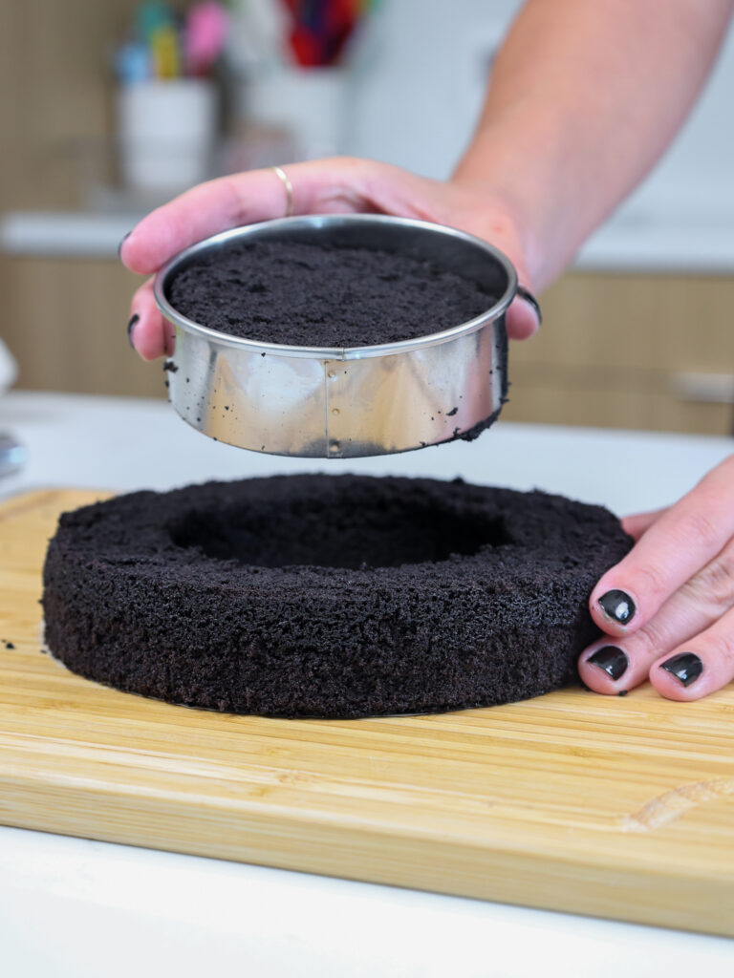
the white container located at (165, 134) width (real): 4.1 inches
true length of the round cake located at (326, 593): 7.2 inches
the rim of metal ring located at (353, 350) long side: 4.3 inches
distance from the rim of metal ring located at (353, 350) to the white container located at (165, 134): 39.0 inches
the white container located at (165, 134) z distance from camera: 54.9 inches
